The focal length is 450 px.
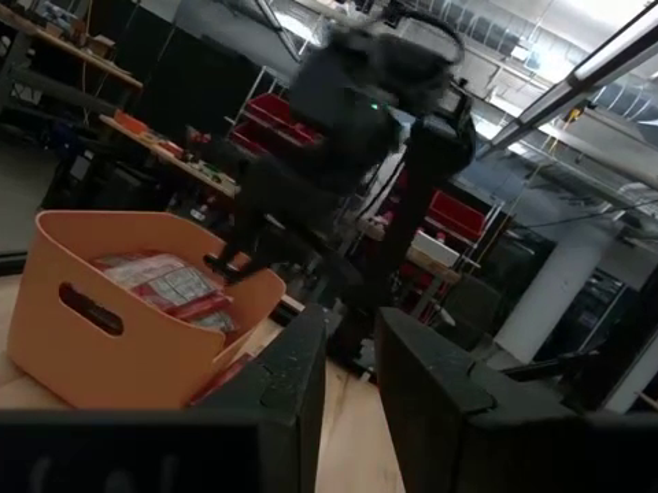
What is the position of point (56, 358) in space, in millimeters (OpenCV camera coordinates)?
(-214, 88, 339)

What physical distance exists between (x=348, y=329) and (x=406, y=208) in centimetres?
22.9

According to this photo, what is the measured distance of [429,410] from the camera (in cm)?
7.1

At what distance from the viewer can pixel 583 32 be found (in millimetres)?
2827

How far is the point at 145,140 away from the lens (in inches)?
121.06

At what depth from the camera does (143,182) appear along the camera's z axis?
2981 millimetres

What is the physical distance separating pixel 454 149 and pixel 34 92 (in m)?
3.782

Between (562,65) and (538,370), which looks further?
(562,65)

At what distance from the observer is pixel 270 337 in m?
0.707

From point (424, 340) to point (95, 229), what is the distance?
426 millimetres

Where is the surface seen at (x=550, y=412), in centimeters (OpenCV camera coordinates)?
(2.8, 2.1, 5.7)

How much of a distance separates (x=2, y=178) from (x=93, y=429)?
3.708m

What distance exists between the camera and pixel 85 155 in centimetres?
305.9

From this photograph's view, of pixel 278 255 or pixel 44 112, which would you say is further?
pixel 44 112

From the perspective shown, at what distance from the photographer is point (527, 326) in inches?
170.31

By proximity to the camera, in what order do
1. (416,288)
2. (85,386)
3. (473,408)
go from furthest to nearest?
(416,288) > (85,386) > (473,408)

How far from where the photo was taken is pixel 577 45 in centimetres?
294.2

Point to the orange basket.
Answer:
(107, 329)
